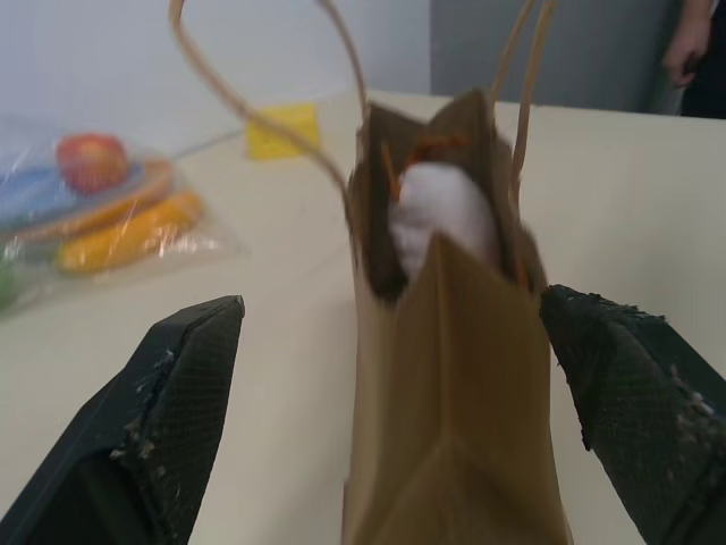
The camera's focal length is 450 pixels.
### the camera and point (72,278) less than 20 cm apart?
no

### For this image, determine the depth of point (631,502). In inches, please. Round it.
3 in

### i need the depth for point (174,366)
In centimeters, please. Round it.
7 cm

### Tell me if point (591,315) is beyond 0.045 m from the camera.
yes

